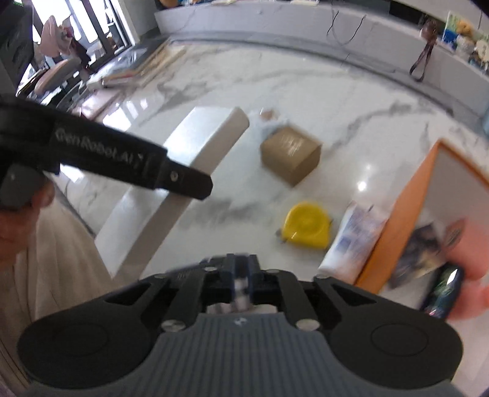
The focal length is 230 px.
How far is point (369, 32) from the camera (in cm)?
100.6
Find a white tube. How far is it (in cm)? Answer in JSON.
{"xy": [354, 241], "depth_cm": 22.8}
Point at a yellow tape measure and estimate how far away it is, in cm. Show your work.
Location: (306, 227)
Edges: (284, 220), (331, 229)
Apparent span = sqrt((331 - 284)^2 + (229 - 220)^2) = 48 px
Real span: about 5.5 cm
Distance = focal length * real span / apparent span = 230 * 5.5 / 48 = 26.4 cm
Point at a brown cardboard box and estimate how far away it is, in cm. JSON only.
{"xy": [290, 154], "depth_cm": 26.8}
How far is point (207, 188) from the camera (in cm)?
15.4
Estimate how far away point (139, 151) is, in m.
0.08
